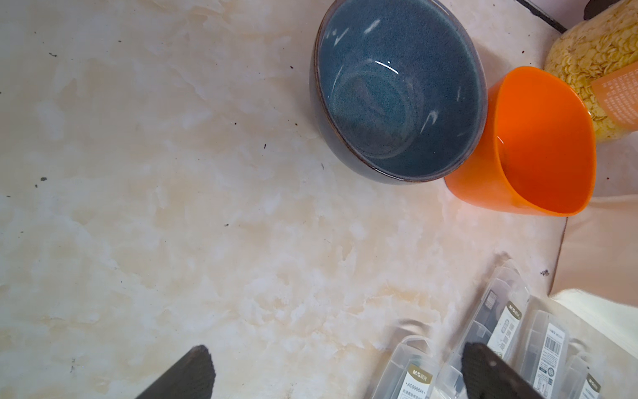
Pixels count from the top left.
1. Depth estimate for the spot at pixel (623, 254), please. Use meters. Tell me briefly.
The depth of the spot at pixel (623, 254) is 0.238 m.
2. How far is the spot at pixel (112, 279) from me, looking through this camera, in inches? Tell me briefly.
The camera sees the spot at pixel (112, 279) at a depth of 7.5 in.
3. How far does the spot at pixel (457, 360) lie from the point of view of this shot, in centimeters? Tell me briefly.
In this image, the depth of the spot at pixel (457, 360) is roughly 24.0 cm.
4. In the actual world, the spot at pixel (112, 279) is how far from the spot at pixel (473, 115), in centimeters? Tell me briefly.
The spot at pixel (112, 279) and the spot at pixel (473, 115) are 27.9 cm apart.
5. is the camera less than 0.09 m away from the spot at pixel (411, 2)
no
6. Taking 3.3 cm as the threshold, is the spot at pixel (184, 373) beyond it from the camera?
yes
